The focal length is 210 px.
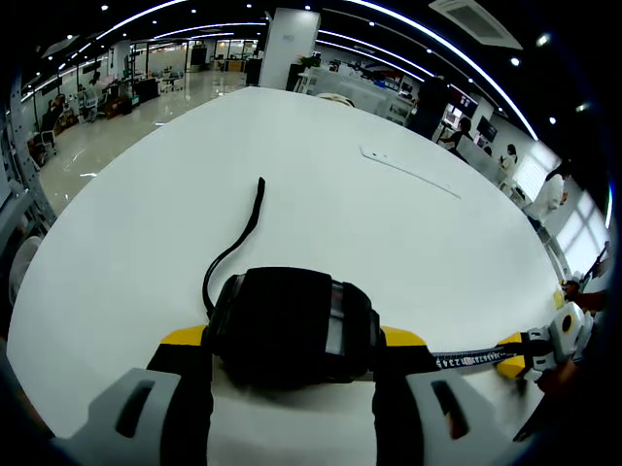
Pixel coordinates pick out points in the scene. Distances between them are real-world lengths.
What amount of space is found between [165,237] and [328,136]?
38.4 cm

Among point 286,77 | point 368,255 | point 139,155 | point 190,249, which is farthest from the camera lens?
point 286,77

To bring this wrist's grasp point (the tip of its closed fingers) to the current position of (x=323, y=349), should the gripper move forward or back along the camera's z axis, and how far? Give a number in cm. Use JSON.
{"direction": "back", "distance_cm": 5.2}

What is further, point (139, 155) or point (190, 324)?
point (139, 155)

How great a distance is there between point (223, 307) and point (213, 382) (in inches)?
2.84

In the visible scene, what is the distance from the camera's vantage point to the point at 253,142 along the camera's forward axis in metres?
0.320

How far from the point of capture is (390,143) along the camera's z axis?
0.510 m

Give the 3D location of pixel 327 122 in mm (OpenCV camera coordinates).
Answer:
(67, -312, 489)

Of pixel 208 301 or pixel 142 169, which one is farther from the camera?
pixel 142 169

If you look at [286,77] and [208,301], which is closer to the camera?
[208,301]

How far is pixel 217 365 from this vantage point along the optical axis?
0.111m

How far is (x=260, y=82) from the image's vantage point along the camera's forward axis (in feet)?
12.108

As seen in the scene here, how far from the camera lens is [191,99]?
265.8cm

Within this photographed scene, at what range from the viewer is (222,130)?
33.7 centimetres

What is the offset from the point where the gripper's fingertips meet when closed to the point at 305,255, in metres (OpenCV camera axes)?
(-0.001, -0.042, 0.074)

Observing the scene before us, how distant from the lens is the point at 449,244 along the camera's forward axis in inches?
10.25

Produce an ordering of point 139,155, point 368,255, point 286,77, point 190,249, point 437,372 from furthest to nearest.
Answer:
point 286,77 > point 139,155 > point 368,255 > point 190,249 > point 437,372

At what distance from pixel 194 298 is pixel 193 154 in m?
0.231

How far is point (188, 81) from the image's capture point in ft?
10.550

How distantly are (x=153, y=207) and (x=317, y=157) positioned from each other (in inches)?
10.24

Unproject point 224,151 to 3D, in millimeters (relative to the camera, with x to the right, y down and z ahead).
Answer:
(-121, -134, 283)

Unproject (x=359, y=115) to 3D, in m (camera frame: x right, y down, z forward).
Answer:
(0.226, -0.490, 0.687)

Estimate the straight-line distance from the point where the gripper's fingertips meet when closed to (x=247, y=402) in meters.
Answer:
0.067

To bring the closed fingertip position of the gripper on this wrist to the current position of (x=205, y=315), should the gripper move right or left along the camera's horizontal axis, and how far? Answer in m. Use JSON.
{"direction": "left", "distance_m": 0.076}

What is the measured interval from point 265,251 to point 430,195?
35.1cm

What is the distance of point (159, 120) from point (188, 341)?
313.6cm

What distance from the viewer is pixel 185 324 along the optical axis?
0.123 meters
